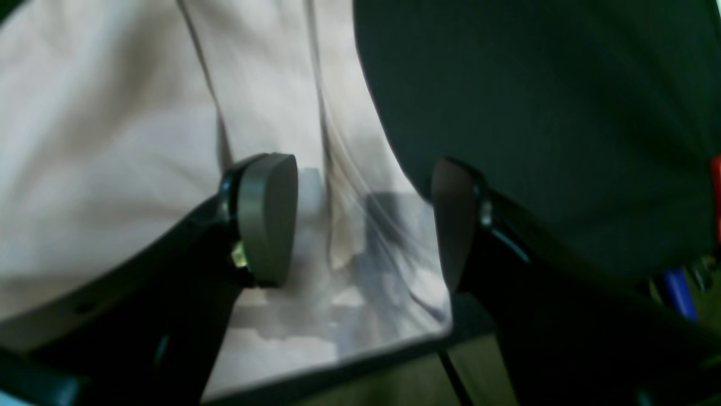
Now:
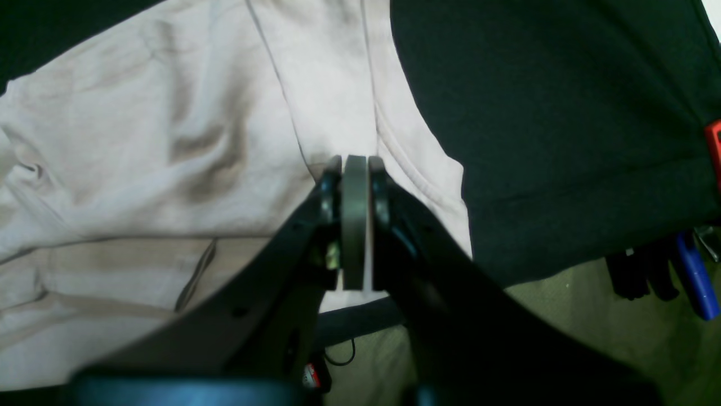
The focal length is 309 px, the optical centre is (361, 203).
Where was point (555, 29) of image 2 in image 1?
[556, 43]
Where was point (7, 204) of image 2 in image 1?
out of view
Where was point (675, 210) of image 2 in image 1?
[669, 250]
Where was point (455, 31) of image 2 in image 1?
[435, 45]
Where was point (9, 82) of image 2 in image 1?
out of view
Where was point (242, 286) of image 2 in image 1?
on the gripper
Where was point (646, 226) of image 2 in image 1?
[638, 268]
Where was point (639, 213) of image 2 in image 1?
[632, 255]
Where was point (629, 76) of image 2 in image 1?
[636, 101]
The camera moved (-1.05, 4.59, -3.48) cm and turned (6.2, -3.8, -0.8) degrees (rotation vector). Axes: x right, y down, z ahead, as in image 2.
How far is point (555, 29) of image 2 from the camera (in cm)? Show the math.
Same point in image 1: (556, 43)
Lens distortion: small
Without the rotation = (556, 43) rotated by (-6.2, 3.8, 0.8) degrees = (577, 80)
Parallax in y = 80 - 29 = 51 px
Pixels from centre = 80 - 203 = -123 px
Depth = (focal length * move down - pixels from centre * move ahead) / parallax = (309 * 4.59 - (-123) * (-3.48)) / 51 = (1418.31 - 428.04) / 51 = 990.27 / 51 = 19.4 cm
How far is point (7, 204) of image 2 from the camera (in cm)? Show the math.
Same point in image 1: out of view, so can't triangulate
Depth: about 19.5 cm
